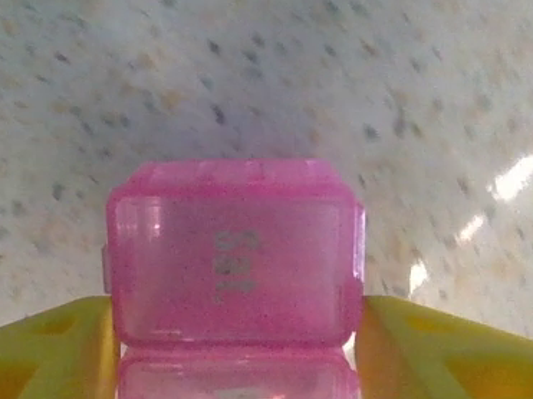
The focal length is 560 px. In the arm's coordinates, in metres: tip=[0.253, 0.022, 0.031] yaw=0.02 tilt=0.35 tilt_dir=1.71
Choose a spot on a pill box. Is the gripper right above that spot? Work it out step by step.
Pill box: pixel (229, 251)
Spot straight below the gripper: (237, 326)
Error right in the picture ≈ -0.001 m
Error up in the picture ≈ 0.018 m
Picture right, in the arm's axes = (cos(yaw), sin(yaw)) = (cos(0.02), sin(0.02)) = (1.000, 0.020)
Picture up, in the arm's axes = (-sin(yaw), cos(yaw)) = (-0.020, 1.000)
Move = error right × picture right + error up × picture up = -0.001 × (1.000, 0.020) + 0.018 × (-0.020, 1.000) = (-0.001, 0.018) m
New position = tip + move = (0.253, 0.022) + (-0.001, 0.018) = (0.252, 0.040) m
Length of the move = √((-0.001)² + 0.018²) = 0.018 m
Lined up (within 0.02 m)? 0.018 < 0.02, so yes
